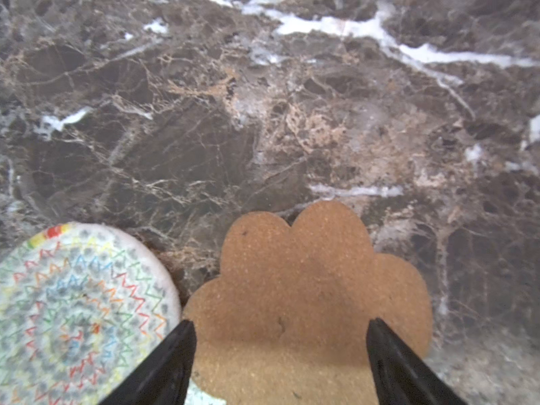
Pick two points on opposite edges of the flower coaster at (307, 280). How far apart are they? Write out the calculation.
Actual size ~ 11.5 cm
Edges: (188, 303), (430, 303)
Apparent size = 430 - 188 = 242 px
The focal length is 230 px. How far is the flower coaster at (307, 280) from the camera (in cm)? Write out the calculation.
Distance = focal length * actual size / apparent size = 230 * 11.5 / 242 = 10.9 cm
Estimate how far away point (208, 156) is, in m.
0.119
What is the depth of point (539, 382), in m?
0.107
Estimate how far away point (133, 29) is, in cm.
12.5
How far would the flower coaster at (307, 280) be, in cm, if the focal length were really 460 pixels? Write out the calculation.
Distance = focal length * actual size / apparent size = 460 * 11.5 / 242 = 21.9 cm
